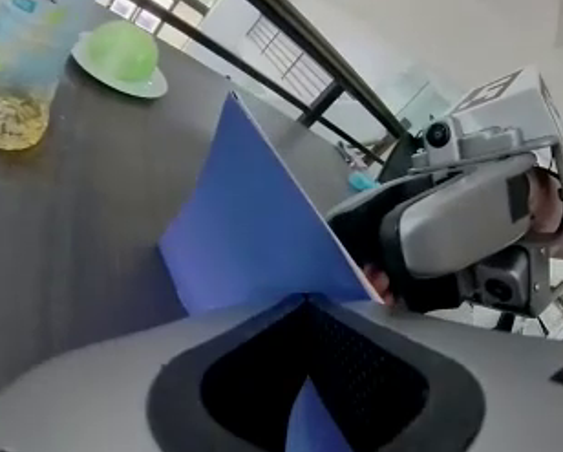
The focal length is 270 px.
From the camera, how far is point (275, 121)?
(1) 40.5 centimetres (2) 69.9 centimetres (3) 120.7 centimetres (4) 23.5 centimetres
2
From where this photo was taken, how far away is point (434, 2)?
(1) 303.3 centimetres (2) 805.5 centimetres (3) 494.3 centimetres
1
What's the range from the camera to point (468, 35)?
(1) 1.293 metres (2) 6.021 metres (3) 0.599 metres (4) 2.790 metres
4
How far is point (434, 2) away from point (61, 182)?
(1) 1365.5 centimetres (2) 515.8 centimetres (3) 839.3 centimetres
2
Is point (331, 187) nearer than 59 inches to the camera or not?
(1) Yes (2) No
1
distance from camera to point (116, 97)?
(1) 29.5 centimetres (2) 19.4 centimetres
1
